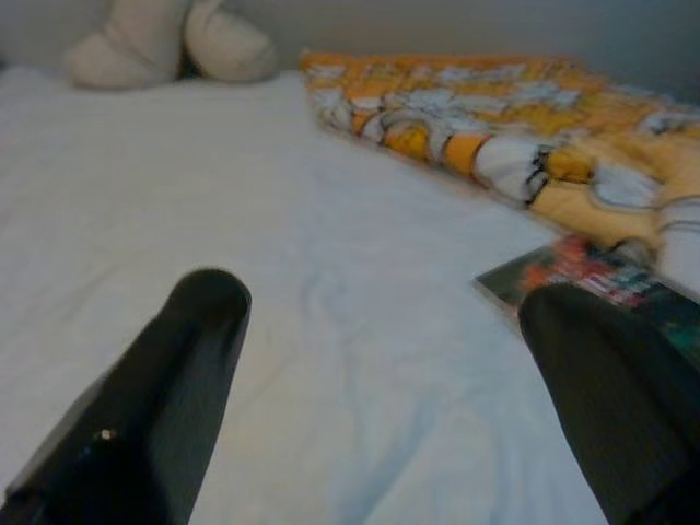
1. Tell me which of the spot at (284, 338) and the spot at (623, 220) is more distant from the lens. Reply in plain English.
That's the spot at (623, 220).
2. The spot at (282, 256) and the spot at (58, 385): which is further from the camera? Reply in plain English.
The spot at (282, 256) is more distant.
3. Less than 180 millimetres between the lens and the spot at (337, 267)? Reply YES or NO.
NO
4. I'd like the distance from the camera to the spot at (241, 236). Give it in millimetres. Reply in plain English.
It's 502 millimetres away.
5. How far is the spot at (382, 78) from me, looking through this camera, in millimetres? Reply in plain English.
Somewhere near 1056 millimetres.
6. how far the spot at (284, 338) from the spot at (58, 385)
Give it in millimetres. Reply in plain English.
Straight line: 170 millimetres.
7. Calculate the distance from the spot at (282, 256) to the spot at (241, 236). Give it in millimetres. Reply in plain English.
~66 millimetres
